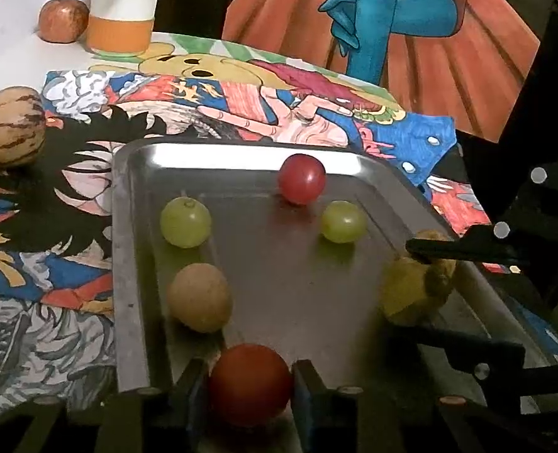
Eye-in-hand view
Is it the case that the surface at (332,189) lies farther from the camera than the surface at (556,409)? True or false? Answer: True
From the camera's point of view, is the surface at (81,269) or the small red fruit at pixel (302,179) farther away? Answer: small red fruit at pixel (302,179)
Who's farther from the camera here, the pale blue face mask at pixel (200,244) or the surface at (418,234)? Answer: Can't see any pale blue face mask
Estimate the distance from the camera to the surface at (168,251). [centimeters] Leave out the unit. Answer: 23
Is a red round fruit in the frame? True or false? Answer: True
